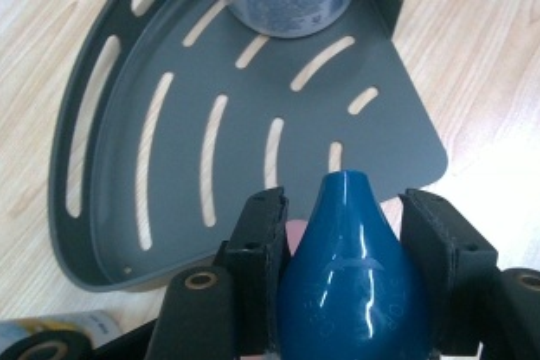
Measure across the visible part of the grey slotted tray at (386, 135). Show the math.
Actual size ≈ 21.6 cm
Edge pixels: (52, 165), (398, 60)
Size in the image = sqrt((398 - 52)^2 + (165 - 60)^2) = 362 px
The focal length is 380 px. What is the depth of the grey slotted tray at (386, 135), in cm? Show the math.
Distance from the camera = focal length * actual size / size in the image = 380 * 21.6 / 362 = 22.7 cm
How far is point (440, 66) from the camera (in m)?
0.251
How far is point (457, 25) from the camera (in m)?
0.257
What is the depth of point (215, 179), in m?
0.234
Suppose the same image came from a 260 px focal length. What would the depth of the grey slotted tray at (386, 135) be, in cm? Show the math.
Distance from the camera = focal length * actual size / size in the image = 260 * 21.6 / 362 = 15.5 cm
